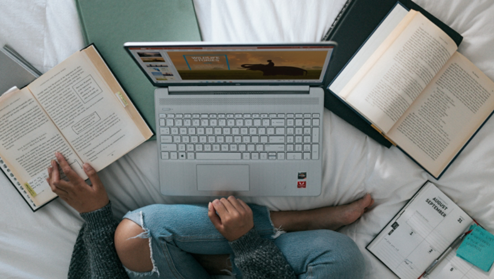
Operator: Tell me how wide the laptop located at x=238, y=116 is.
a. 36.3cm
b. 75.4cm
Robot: a
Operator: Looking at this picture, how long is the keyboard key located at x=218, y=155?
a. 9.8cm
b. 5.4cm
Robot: a
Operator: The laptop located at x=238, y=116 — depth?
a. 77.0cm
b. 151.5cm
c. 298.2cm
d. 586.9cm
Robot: a
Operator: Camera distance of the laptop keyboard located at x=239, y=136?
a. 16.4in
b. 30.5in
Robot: b
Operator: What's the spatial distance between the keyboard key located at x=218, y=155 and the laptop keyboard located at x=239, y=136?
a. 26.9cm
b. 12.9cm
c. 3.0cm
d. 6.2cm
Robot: d
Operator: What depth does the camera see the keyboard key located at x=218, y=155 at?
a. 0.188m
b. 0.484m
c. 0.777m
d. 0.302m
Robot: c
